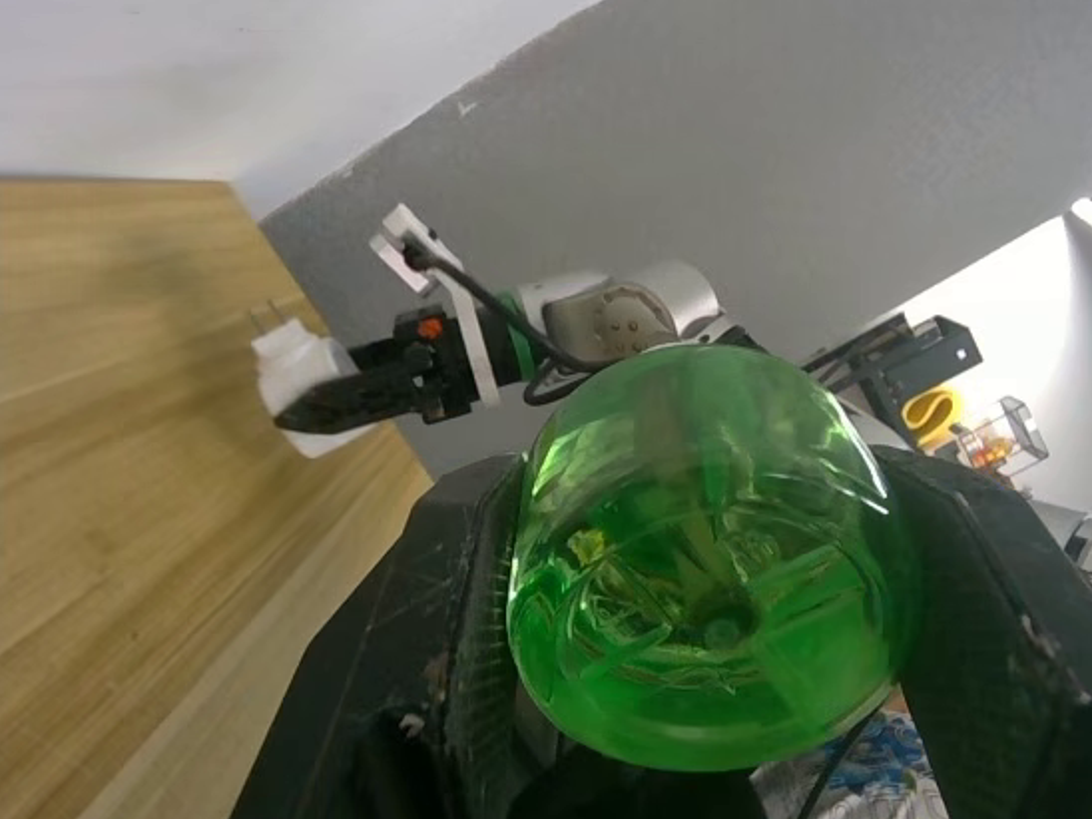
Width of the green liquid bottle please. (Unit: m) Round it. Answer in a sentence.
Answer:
I'd estimate 0.04 m.
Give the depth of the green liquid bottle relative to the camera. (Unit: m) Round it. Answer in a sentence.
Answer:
The camera is 0.08 m from the green liquid bottle.
